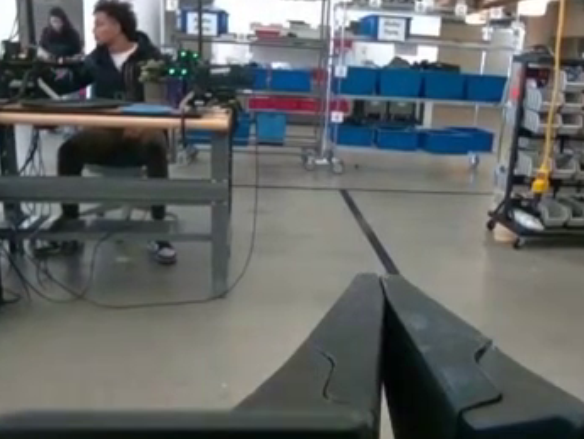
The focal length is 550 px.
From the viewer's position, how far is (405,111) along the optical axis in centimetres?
539.2

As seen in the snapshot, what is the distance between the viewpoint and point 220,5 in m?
5.24

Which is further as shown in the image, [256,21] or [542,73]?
[256,21]

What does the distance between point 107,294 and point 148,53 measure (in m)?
1.39

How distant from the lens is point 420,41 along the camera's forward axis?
214.74 inches

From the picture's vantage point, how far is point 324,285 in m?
2.85

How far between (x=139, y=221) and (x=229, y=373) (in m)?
1.26

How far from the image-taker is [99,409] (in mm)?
1852

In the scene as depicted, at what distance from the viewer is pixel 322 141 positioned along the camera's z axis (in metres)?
5.49

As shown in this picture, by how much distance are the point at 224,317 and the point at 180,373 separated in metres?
0.47

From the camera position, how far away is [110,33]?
3130 mm

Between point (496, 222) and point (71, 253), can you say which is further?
point (496, 222)

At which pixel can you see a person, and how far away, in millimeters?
(117,53), 3171 millimeters

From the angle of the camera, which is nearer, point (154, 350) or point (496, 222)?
point (154, 350)

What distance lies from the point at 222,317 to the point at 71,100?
1.47 metres

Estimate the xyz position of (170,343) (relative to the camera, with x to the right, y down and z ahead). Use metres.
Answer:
(-0.484, 0.496, 2.274)

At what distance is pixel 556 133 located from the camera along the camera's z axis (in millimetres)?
3503

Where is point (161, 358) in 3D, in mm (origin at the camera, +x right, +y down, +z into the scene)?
(-491, 528, 2158)
